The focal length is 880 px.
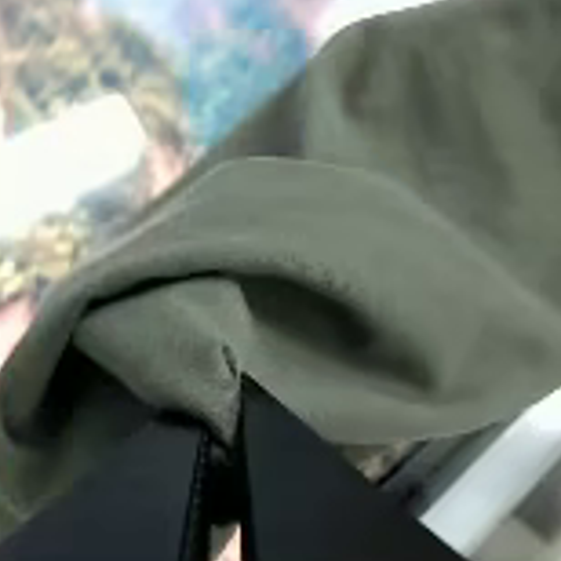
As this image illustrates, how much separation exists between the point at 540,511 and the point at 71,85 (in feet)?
1.389

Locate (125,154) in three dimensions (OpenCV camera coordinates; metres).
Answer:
(-0.093, -0.076, 0.520)

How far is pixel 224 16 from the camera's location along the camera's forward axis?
0.587m

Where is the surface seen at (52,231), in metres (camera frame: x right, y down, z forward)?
(-0.128, -0.028, 0.485)

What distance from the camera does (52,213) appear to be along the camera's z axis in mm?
487

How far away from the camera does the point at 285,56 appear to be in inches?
23.71

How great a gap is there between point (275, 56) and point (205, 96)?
6.7 cm

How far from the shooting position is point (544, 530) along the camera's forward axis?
0.616 meters

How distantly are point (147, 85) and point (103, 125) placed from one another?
0.043m

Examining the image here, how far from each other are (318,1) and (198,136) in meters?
0.157

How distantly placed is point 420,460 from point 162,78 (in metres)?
0.303

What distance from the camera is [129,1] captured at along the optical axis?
1.817 ft

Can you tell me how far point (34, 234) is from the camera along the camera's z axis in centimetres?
47.9

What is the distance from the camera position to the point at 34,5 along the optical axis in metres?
0.520

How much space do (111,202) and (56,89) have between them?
7.5 centimetres

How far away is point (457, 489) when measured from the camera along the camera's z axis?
58.7cm

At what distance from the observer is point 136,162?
0.523m

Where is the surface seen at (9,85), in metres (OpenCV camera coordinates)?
(-0.156, -0.113, 0.495)
